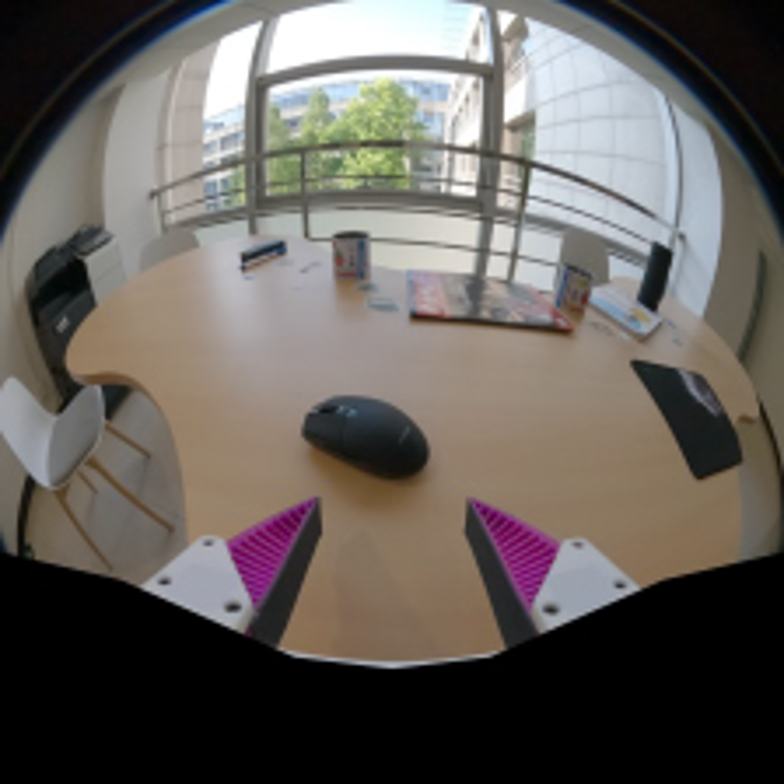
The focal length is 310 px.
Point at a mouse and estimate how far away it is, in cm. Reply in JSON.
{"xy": [369, 435], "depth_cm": 23.7}
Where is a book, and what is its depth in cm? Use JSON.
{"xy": [432, 295], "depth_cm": 49.3}
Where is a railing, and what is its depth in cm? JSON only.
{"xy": [512, 201], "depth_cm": 145.5}
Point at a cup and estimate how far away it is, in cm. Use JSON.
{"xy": [348, 250], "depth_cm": 51.2}
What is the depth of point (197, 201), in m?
1.590
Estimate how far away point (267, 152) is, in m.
1.334
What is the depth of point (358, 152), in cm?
136.4
